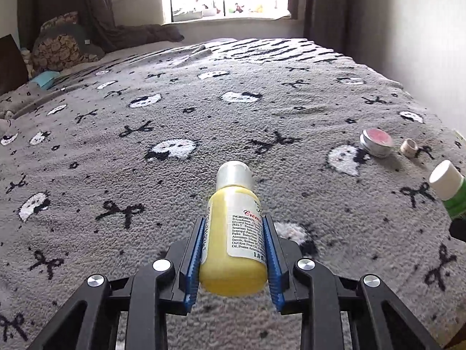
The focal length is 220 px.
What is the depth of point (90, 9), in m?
0.959
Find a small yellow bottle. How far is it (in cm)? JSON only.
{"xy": [233, 263], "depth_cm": 8.3}
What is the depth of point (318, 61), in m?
0.750
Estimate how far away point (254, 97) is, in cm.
52.6
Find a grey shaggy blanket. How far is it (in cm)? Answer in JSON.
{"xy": [81, 178], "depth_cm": 34.5}
